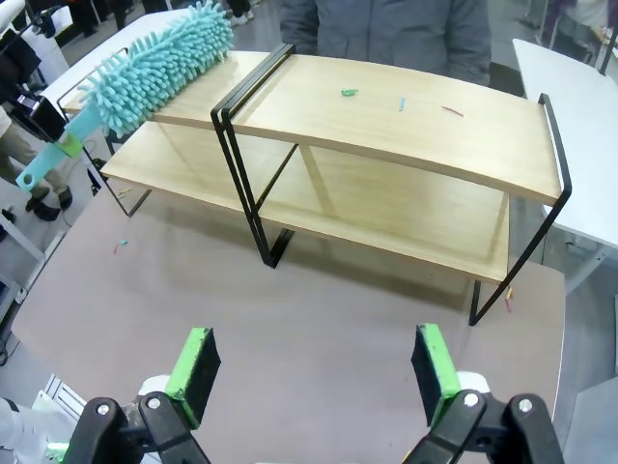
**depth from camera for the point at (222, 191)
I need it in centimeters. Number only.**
58.9

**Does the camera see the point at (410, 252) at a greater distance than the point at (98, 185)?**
No

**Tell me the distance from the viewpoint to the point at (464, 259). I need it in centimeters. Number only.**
46.9

